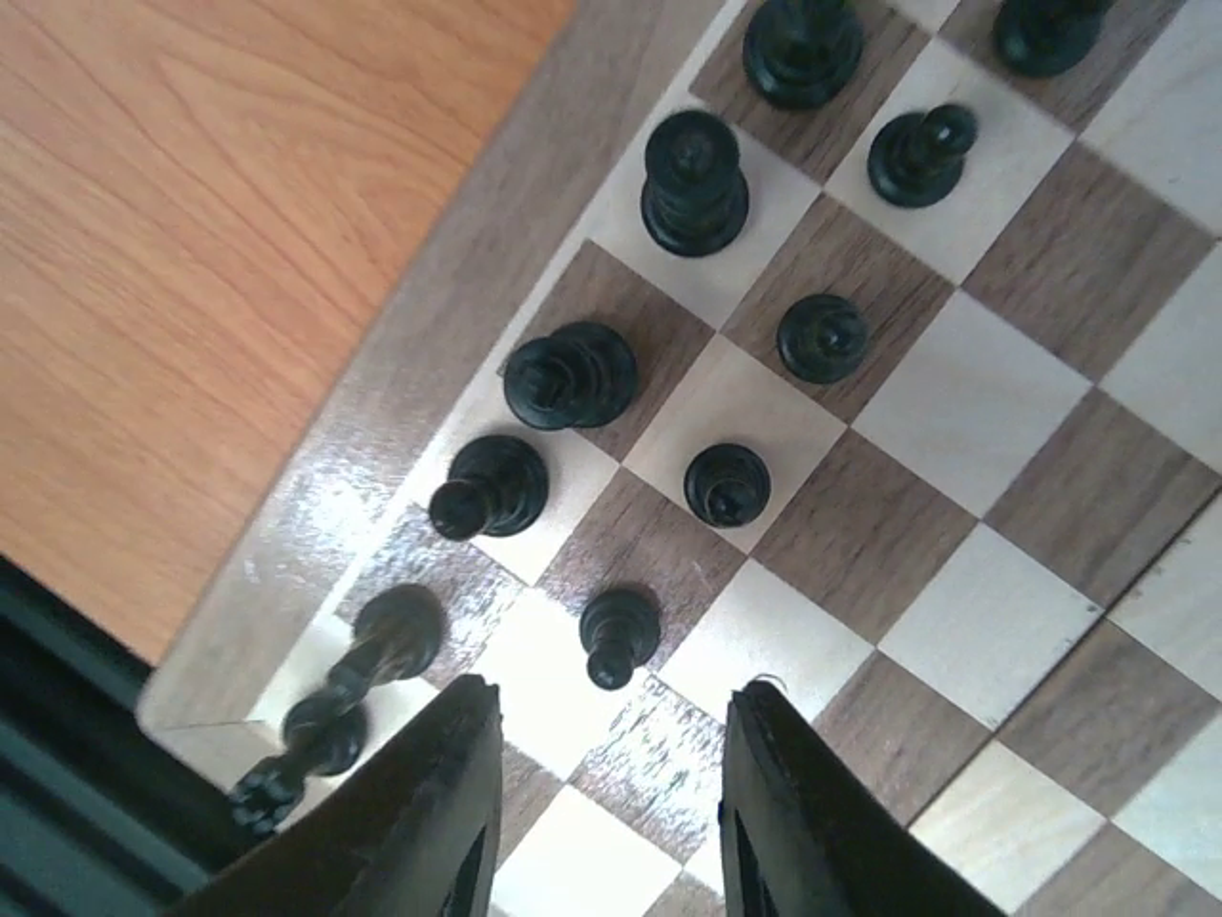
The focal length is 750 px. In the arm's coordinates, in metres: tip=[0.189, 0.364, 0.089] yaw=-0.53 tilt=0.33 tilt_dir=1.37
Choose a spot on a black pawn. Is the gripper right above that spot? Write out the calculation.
Black pawn: pixel (913, 163)
Spot straight below the gripper: (648, 604)
Error right in the picture ≈ 0.043 m
Error up in the picture ≈ 0.077 m
Picture right, in the arm's axes = (cos(yaw), sin(yaw)) = (cos(-0.53), sin(-0.53)) = (0.863, -0.506)
Picture up, in the arm's axes = (-sin(yaw), cos(yaw)) = (0.506, 0.863)
Move = error right × picture right + error up × picture up = 0.043 × (0.863, -0.506) + 0.077 × (0.506, 0.863) = (0.076, 0.045) m
Goal = tip + move = (0.189, 0.364) + (0.076, 0.045) = (0.265, 0.409) m
Distance to move = √(0.076² + 0.045²) = 0.088 m
Lined up (within 0.02 m)? 0.088 ≥ 0.02, so no
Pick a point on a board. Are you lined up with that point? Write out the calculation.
Board: pixel (974, 581)
Spot straight below the gripper: (648, 604)
Error right in the picture ≈ 0.061 m
Error up in the picture ≈ 0.005 m
Picture right, in the arm's axes = (cos(yaw), sin(yaw)) = (cos(-0.53), sin(-0.53)) = (0.863, -0.506)
Picture up, in the arm's axes = (-sin(yaw), cos(yaw)) = (0.506, 0.863)
Move = error right × picture right + error up × picture up = 0.061 × (0.863, -0.506) + 0.005 × (0.506, 0.863) = (0.055, -0.027) m
Goal = tip + move = (0.189, 0.364) + (0.055, -0.027) = (0.244, 0.337) m
Distance to move = √(0.055² + (-0.027)²) = 0.061 m
Lined up (within 0.02 m)? 0.061 ≥ 0.02, so no
